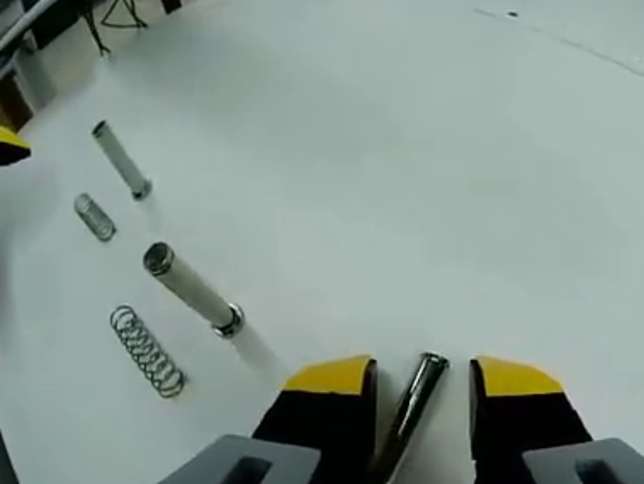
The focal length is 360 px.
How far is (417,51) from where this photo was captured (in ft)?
0.84

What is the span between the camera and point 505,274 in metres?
0.14

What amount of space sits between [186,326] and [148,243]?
0.07 metres

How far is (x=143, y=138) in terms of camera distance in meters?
0.27

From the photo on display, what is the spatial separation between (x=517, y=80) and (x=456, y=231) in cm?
14.6

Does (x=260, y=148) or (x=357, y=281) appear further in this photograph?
(x=260, y=148)

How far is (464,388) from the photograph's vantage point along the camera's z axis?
12.1 cm

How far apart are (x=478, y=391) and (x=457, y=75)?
0.22m

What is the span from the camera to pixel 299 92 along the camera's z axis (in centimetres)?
25.0

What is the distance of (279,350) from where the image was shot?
0.15 metres

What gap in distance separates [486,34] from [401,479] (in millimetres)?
332

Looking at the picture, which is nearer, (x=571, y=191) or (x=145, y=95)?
(x=571, y=191)

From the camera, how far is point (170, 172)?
232 mm

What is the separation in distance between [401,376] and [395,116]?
0.16m

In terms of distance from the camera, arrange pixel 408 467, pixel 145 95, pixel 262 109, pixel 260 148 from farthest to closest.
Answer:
pixel 145 95
pixel 262 109
pixel 260 148
pixel 408 467

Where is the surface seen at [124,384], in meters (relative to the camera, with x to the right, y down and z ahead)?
(-0.104, 0.073, 0.153)

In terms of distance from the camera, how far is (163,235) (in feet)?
0.66

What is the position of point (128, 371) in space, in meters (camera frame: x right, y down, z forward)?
(-0.102, 0.066, 0.157)

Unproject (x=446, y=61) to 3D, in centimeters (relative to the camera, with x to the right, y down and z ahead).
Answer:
(9.1, -13.9, 24.0)

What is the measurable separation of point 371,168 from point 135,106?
10.43 inches

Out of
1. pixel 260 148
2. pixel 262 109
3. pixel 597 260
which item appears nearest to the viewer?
pixel 597 260

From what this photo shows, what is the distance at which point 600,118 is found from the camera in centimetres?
17.6

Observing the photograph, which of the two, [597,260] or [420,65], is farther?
[420,65]
